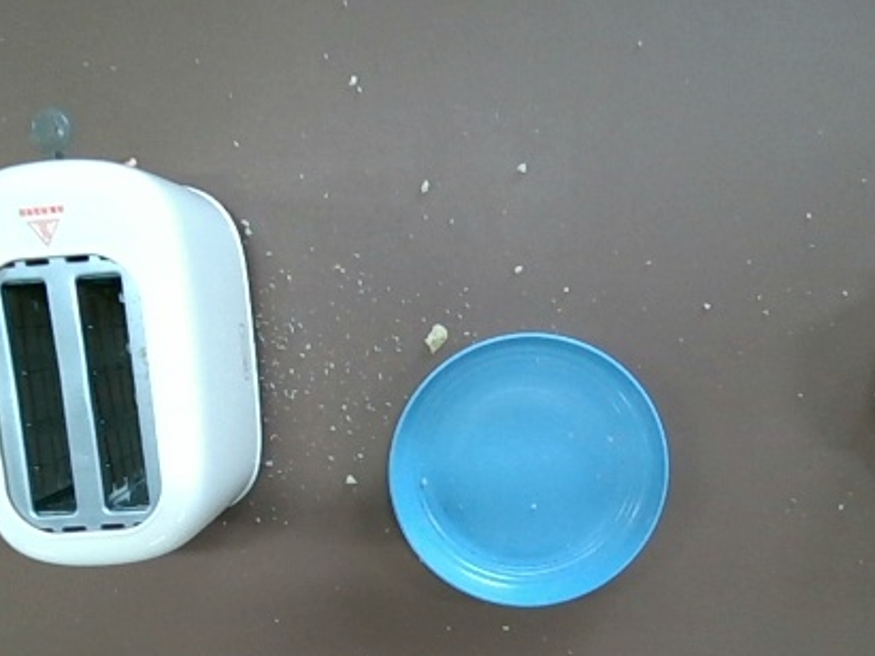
What is the distance between the camera and the blue plate in cm?
=> About 60 centimetres
Looking at the picture, what's the actual width of the blue plate in cm?
=> About 20 centimetres
Distance, the blue plate at <526, 461> to the white toaster at <107, 401> in cm?
=> About 29 centimetres
